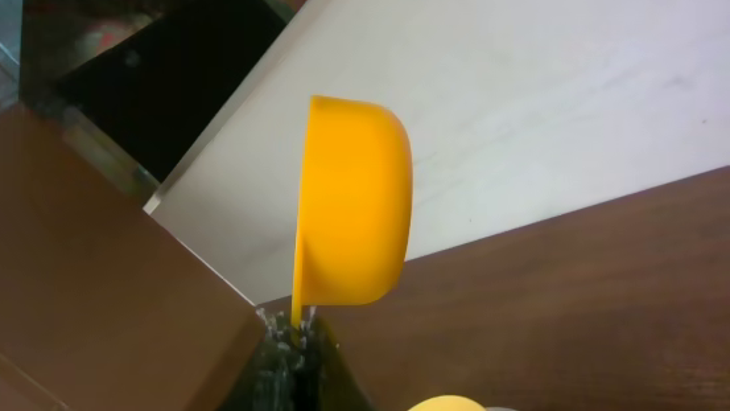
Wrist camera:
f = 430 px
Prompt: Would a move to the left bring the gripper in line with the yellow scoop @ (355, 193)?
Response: no

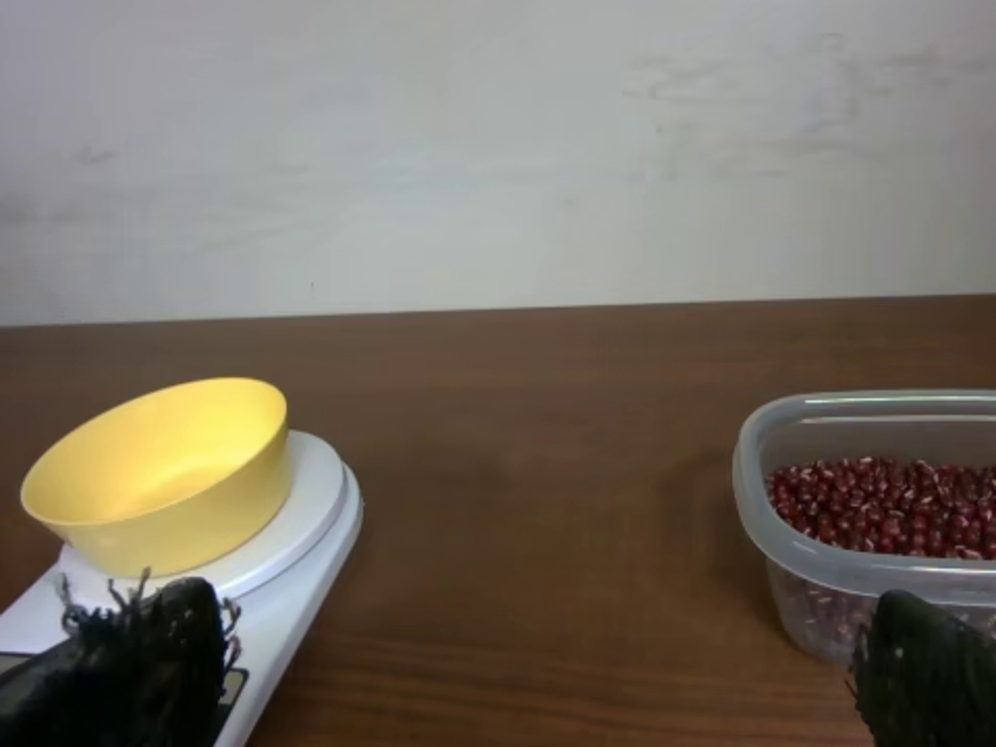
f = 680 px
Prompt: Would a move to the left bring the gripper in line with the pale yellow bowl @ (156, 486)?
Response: yes

